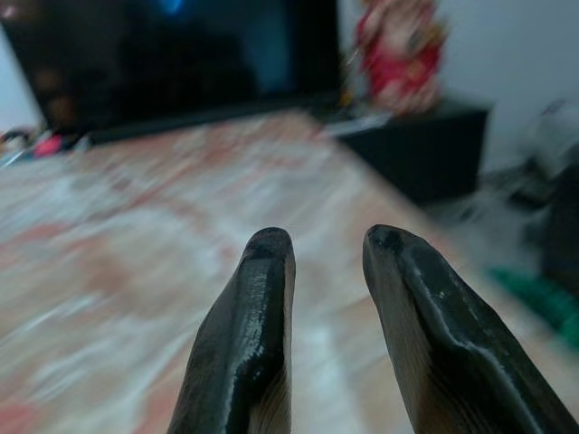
Measured in 3D, the distance from pixel [550, 299] to pixel [254, 168] is 0.776 meters.
Between pixel [112, 395] and pixel [55, 201], the object deeper in the scene is pixel [55, 201].
Comparing pixel [254, 168] and pixel [550, 299], the smaller distance from the camera belongs to pixel [254, 168].
The distance from pixel [55, 201] to pixel [83, 303] is 0.279 meters.
Relative to the camera, pixel [83, 303] sits at a depth of 0.307 meters.
The camera sees pixel [154, 197] at a depth of 0.479 meters.
The distance between the lens and pixel [402, 264] is 0.074 meters.
